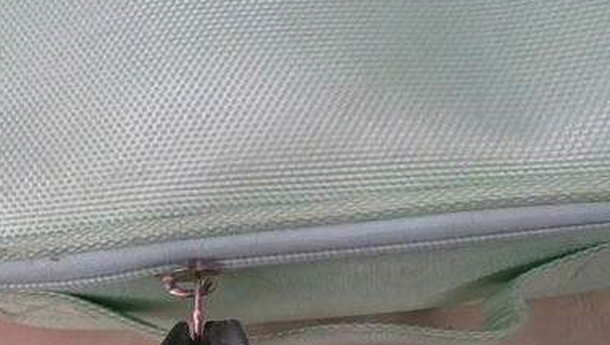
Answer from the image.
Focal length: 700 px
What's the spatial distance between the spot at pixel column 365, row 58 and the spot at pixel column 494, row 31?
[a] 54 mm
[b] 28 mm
[b] 28 mm
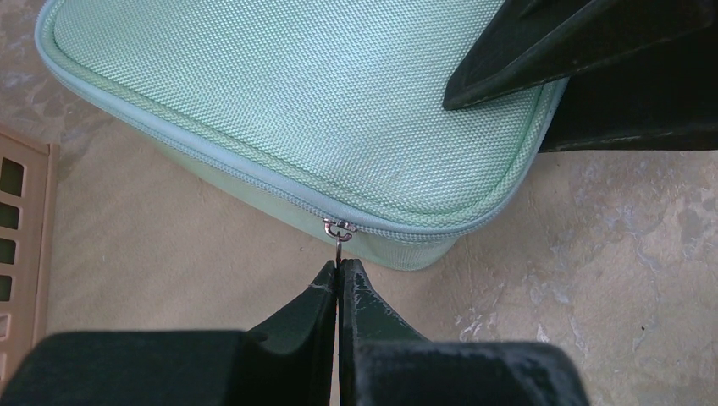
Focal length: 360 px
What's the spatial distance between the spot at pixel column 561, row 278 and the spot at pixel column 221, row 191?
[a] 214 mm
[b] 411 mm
[a] 214 mm
